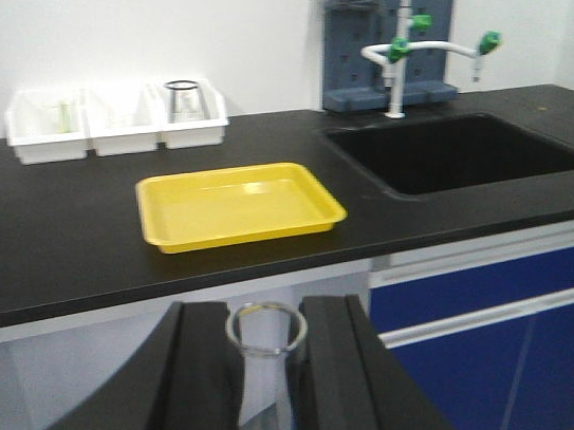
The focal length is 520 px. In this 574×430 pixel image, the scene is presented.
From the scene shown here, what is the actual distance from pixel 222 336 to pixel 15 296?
2.308 feet

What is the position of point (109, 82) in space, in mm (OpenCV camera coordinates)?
(-452, -337, 1305)

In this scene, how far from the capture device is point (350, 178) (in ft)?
3.545

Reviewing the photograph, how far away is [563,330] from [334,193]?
1.975ft

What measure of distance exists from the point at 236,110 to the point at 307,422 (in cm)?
141.3

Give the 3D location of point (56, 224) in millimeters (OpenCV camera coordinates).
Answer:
(-399, 16, 889)

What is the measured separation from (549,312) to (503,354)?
12.8 centimetres

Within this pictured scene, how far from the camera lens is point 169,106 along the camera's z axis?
1244mm

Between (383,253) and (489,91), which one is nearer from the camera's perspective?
(383,253)

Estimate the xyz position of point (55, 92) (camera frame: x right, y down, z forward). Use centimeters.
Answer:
(-57.1, -30.3, 126.3)

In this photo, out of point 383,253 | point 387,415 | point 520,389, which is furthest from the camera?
point 520,389

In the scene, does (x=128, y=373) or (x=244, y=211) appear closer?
(x=128, y=373)

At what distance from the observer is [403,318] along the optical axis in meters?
0.981

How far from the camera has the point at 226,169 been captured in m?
1.032

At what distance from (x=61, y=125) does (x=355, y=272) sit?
79.0 centimetres

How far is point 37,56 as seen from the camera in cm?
122.1

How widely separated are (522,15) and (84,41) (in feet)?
4.234

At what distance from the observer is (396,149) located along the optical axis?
1.437m

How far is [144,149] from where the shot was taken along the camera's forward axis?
1197 mm

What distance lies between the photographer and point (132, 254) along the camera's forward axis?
2.656 ft

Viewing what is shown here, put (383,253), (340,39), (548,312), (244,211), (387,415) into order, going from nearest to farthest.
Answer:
(387,415), (383,253), (244,211), (548,312), (340,39)

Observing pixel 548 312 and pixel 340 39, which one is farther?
pixel 340 39

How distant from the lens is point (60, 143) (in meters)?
1.116
